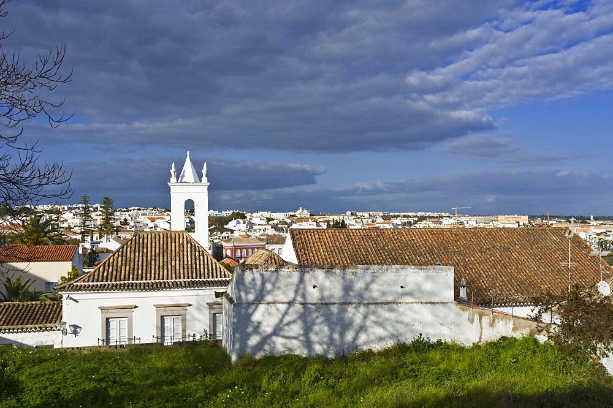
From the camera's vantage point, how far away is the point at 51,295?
23500 mm

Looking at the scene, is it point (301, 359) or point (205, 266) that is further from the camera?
point (205, 266)

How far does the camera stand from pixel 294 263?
15.2 metres

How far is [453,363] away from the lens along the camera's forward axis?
9.58m

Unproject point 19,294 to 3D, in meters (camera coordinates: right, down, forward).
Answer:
(-12.61, 4.01, 20.41)

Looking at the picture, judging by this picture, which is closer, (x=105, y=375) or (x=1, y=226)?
(x=1, y=226)

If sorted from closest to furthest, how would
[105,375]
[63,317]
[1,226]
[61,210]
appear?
1. [1,226]
2. [61,210]
3. [105,375]
4. [63,317]

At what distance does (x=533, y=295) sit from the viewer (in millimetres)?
14289

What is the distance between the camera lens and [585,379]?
865 cm

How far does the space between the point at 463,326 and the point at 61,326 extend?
11639mm

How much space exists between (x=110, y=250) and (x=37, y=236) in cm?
1667

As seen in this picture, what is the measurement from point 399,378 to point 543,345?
12.4 feet

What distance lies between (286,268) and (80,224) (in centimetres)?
7430

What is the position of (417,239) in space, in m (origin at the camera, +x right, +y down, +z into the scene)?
(4.09, 1.32, 17.03)

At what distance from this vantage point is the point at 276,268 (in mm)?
9969

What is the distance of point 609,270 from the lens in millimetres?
16500

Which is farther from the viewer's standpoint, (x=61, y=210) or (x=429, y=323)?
(x=429, y=323)

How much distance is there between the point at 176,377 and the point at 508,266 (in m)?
11.6

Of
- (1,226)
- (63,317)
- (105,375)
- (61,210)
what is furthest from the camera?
(63,317)

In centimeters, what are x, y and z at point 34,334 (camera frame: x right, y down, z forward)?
(-892, 428, 1518)

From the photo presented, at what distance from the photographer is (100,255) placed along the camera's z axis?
155 feet

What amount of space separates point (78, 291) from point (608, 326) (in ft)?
44.9

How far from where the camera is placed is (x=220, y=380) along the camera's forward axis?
8750 millimetres
